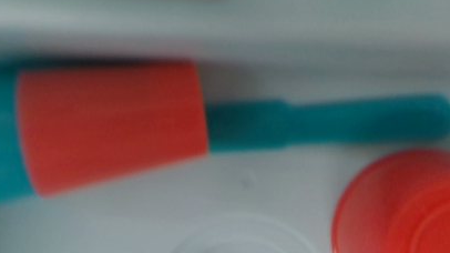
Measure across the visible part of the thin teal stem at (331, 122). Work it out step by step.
Physical size: about 1.3 cm
Edge pixels: (331, 103), (333, 142)
Size in the image = sqrt((333 - 331)^2 + (142 - 103)^2) = 39 px
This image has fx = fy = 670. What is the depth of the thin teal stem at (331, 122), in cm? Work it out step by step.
Depth = focal length * physical size / size in the image = 670 * 1.3 / 39 = 22.3 cm
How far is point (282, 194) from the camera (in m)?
0.23
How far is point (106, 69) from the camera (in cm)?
20.6
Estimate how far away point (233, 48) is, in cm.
18.9
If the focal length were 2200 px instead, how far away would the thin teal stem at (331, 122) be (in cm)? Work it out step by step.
Depth = focal length * physical size / size in the image = 2200 * 1.3 / 39 = 73.3 cm
